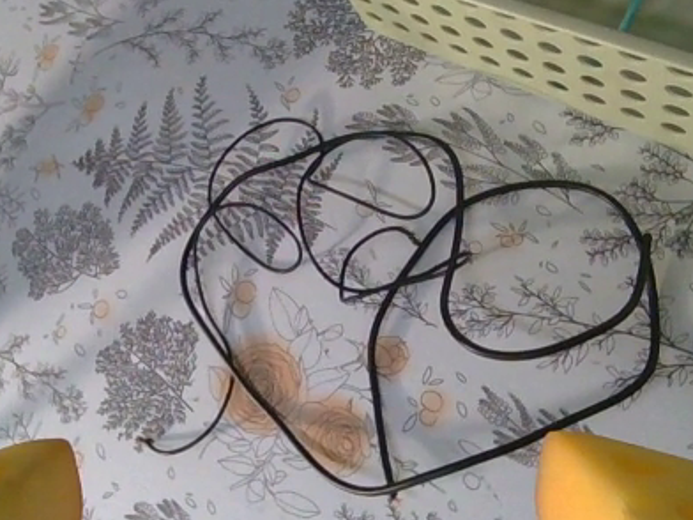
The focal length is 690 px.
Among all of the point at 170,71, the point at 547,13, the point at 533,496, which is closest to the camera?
the point at 547,13

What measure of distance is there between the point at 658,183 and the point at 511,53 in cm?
7.5

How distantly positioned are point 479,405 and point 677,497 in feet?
0.654

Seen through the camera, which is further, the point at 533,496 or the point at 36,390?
the point at 36,390

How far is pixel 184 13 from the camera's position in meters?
0.374

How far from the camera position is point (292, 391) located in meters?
0.299

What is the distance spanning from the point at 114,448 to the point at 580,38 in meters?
0.261

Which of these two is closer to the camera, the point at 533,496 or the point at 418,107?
the point at 533,496

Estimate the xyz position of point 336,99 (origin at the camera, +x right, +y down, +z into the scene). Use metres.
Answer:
(-0.005, -0.077, 0.327)

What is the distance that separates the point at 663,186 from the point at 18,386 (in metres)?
0.314

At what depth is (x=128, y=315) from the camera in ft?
1.101

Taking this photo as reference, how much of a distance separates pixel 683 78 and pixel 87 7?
33.8 cm

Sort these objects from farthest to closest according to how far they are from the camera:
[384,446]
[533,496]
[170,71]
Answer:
[170,71], [384,446], [533,496]

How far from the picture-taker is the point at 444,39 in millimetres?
286

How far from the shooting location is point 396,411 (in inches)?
11.12

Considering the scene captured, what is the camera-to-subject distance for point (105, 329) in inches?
13.31

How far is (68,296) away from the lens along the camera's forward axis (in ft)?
1.152

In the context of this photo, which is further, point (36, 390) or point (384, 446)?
point (36, 390)

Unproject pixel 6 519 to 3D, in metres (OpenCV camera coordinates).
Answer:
(-0.036, 0.027, 0.072)

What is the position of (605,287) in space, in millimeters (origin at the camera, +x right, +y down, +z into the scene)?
(97, 10, 268)

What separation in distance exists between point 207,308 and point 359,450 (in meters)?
0.096

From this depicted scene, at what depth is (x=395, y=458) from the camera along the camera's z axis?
278 millimetres

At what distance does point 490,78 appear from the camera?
304 mm
